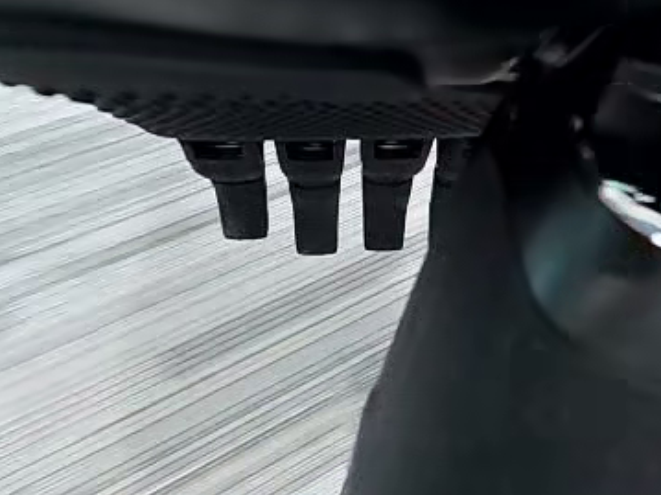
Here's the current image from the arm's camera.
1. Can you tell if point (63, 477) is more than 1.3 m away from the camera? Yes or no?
no
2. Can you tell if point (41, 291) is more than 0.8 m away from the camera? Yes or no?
no
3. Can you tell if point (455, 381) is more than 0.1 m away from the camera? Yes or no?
no
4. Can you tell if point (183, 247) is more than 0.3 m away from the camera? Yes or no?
yes
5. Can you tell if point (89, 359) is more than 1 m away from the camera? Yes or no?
no
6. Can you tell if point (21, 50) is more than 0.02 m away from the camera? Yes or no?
yes
